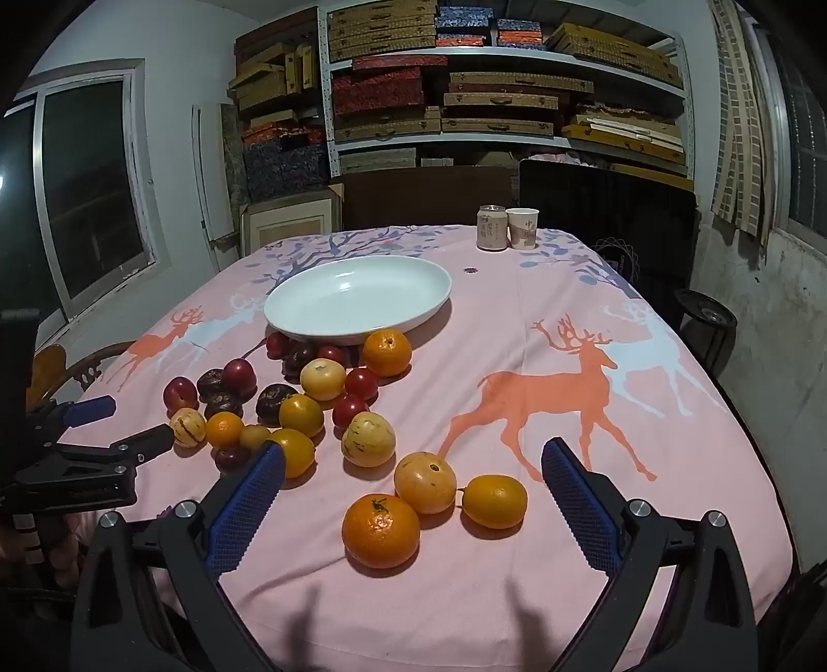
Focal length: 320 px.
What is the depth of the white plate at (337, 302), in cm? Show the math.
Real span ≈ 25.0 cm
Edges: (267, 319), (450, 280)
Span in pixels = √((450 - 267)² + (319 - 280)²) = 187 px
Distance from the camera = focal length · real span / span in pixels = 320 · 25.0 / 187 = 42.8 cm
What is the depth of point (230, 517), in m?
0.063
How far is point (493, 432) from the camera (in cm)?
24.6
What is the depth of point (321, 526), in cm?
18.1
